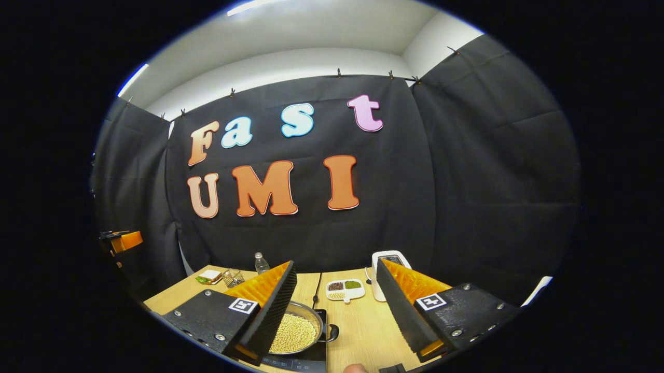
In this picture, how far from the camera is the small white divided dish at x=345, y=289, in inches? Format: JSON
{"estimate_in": 23.4}

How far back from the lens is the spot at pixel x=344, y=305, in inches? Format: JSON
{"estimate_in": 19.6}

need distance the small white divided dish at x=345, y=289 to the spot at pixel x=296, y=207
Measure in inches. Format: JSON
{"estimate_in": 21.0}

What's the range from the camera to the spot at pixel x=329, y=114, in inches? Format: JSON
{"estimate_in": 34.2}

